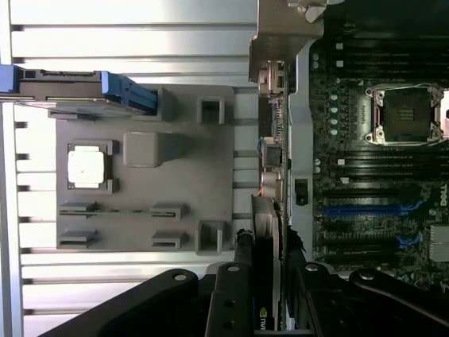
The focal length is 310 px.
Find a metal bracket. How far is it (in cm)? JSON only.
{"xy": [287, 27], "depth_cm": 11.3}
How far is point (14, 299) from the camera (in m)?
0.397
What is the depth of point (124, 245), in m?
0.388
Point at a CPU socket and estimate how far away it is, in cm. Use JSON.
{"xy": [405, 110], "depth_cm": 37.7}
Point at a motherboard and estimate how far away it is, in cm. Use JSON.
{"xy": [410, 186], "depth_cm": 38.2}
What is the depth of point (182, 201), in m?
0.390
